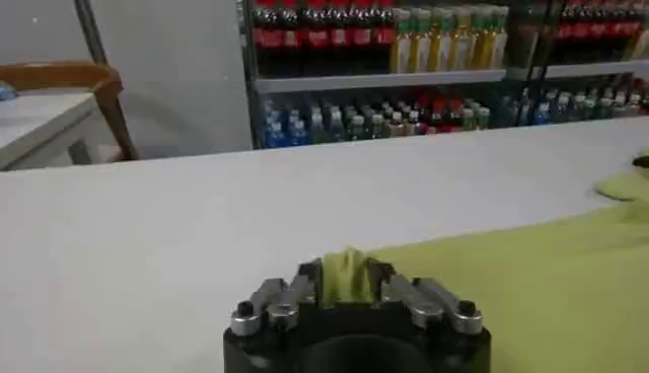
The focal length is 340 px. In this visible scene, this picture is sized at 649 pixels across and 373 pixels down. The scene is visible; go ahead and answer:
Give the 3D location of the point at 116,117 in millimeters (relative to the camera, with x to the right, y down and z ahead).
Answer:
(-699, -246, 1108)

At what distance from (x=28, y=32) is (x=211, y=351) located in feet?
5.91

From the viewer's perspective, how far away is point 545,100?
1376mm

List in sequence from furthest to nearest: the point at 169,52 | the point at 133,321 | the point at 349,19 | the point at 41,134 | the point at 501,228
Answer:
the point at 169,52
the point at 349,19
the point at 41,134
the point at 501,228
the point at 133,321

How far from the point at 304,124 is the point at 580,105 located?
1.14m

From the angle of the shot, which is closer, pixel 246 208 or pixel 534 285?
pixel 534 285

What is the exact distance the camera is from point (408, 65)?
1151 millimetres

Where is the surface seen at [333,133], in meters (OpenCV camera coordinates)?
(0.027, -0.203, 1.188)

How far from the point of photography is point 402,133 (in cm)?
123.9

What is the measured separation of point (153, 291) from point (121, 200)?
0.14 metres

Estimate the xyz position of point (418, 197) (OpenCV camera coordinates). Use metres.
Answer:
(0.087, 0.006, 0.314)

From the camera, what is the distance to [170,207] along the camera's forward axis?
30.3cm

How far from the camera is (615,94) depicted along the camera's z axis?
145.2cm

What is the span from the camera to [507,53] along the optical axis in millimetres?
1197

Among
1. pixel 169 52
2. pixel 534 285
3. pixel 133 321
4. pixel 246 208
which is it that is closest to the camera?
pixel 133 321

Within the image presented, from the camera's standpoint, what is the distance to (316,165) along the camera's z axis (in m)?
0.37

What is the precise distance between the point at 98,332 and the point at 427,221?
0.24m

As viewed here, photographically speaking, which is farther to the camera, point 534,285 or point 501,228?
point 501,228

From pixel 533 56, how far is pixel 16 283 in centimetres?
137.1

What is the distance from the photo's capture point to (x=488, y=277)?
8.77 inches

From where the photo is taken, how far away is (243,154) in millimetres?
401

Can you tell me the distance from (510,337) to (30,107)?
0.78m

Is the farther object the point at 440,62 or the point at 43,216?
the point at 440,62
